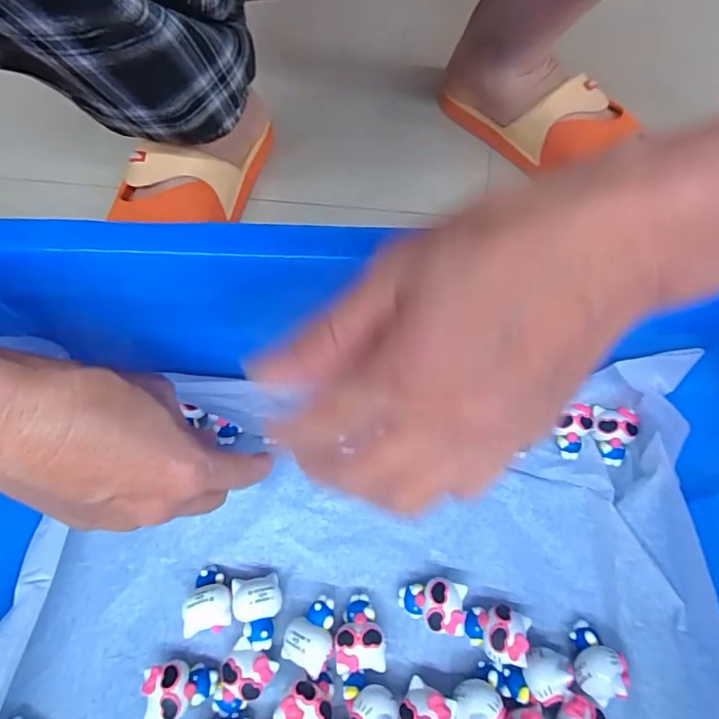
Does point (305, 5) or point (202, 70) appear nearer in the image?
point (202, 70)

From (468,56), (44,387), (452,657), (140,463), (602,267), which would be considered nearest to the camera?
(602,267)

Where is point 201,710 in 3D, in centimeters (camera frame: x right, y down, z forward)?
(-8.1, 18.0, 24.6)

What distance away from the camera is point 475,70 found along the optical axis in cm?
38.9

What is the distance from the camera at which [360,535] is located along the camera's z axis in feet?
0.937

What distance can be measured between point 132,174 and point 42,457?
0.276 metres

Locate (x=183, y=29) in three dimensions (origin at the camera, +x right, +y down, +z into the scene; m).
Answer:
(-0.082, -0.153, 0.223)

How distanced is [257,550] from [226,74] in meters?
0.278

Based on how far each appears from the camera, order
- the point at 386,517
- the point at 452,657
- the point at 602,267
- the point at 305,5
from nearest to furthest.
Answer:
the point at 602,267, the point at 452,657, the point at 386,517, the point at 305,5

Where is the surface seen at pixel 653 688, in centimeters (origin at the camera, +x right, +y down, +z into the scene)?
(14.5, 16.2, 23.7)

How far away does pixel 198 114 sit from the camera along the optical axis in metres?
0.285

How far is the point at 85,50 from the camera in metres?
0.209

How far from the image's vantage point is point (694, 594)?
0.789 feet

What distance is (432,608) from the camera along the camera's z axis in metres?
0.249

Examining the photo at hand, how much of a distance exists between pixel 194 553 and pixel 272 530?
0.048 meters

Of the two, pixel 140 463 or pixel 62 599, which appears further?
pixel 62 599

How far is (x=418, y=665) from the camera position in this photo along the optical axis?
0.835 feet

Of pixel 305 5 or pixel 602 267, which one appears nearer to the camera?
pixel 602 267

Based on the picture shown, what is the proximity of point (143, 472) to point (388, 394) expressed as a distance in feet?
0.384

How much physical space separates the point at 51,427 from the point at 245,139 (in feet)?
1.053

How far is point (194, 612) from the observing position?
25.4 centimetres

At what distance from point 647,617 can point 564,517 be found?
0.198 feet

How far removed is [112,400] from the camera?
18.5cm
